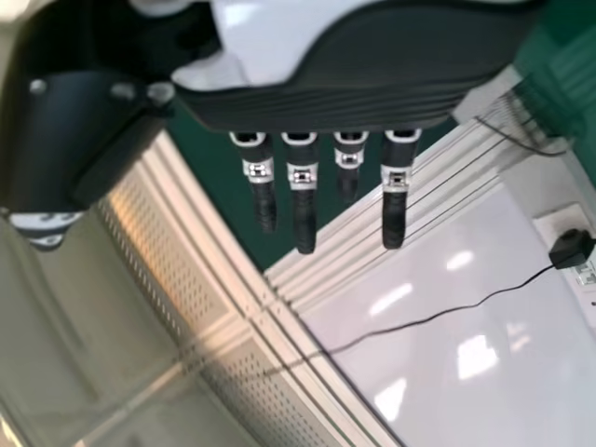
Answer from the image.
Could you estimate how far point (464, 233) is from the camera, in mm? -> 588 millimetres
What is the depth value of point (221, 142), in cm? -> 70.7 centimetres
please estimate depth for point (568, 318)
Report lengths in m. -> 0.537 metres
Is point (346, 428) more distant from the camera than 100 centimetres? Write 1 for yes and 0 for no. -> 0
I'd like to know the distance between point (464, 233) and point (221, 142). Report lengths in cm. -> 51.1 centimetres
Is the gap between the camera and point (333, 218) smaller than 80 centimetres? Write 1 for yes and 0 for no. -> 1
